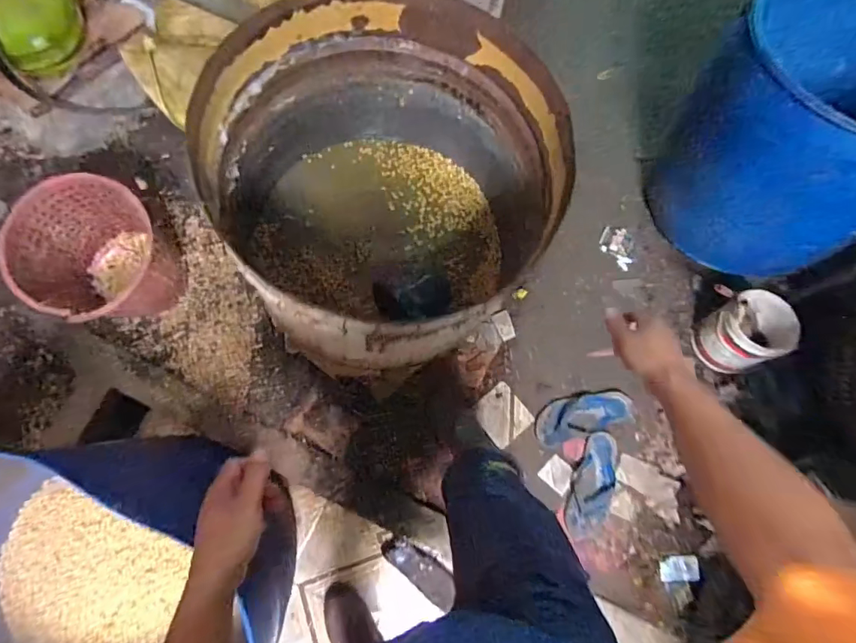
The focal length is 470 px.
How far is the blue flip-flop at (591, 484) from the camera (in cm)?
126.6
